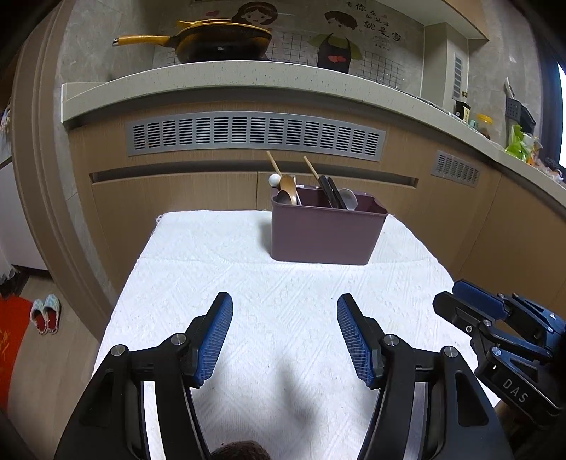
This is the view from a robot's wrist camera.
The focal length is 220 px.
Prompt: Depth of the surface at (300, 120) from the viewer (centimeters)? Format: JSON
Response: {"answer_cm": 40.0}

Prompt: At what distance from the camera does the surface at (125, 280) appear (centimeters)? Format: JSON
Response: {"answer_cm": 56.3}

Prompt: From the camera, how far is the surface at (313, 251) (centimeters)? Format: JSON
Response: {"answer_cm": 35.2}

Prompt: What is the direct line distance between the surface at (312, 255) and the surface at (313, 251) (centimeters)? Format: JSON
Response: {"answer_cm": 0.9}

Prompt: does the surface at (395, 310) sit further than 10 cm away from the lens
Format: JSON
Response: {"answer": true}

